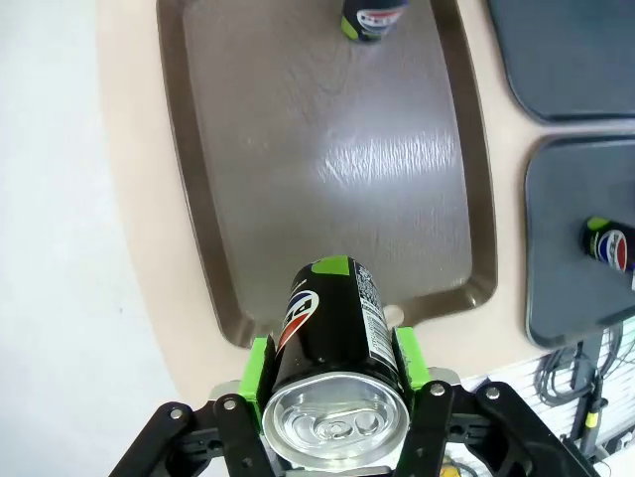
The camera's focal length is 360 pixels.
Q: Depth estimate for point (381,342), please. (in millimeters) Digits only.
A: 138
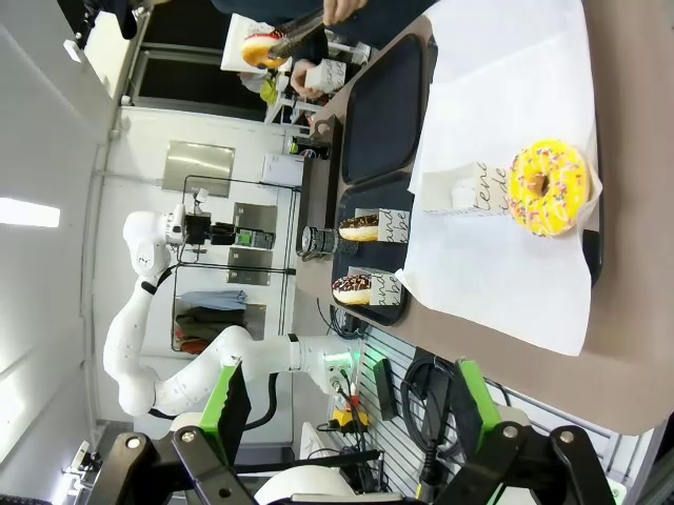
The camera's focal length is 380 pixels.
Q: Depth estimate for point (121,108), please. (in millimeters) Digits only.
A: 3856
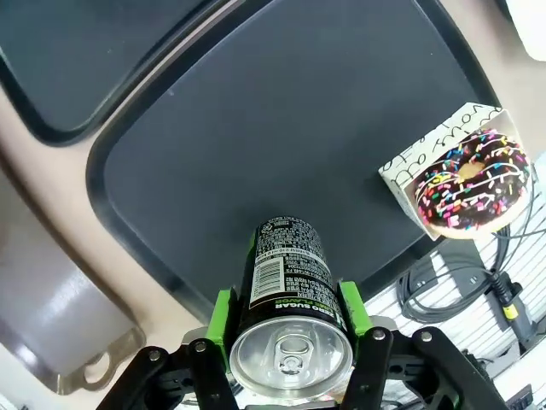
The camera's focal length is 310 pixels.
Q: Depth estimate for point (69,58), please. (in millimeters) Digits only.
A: 208
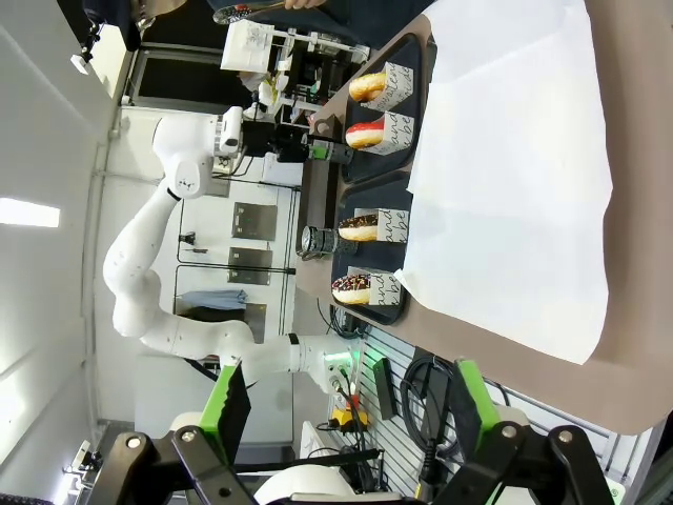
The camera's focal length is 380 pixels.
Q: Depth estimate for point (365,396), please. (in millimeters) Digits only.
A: 1021
